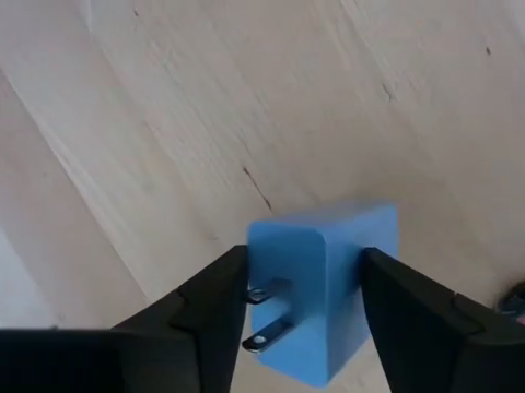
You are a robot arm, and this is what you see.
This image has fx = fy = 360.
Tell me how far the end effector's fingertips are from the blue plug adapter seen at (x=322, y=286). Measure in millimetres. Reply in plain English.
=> About 18 mm from the blue plug adapter seen at (x=322, y=286).
